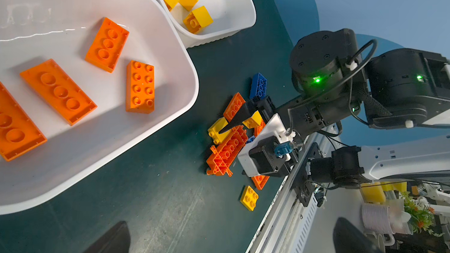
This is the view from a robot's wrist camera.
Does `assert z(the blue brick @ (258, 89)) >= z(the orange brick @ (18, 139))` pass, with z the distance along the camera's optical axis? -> yes
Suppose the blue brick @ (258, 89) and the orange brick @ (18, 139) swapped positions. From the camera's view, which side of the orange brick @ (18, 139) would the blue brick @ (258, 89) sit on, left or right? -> left
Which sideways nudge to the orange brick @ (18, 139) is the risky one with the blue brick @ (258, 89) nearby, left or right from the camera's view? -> right
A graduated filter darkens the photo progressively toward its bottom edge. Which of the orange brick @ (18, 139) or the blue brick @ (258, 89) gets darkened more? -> the orange brick
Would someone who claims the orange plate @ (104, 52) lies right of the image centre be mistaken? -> yes
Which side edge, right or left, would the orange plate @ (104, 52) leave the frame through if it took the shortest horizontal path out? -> left
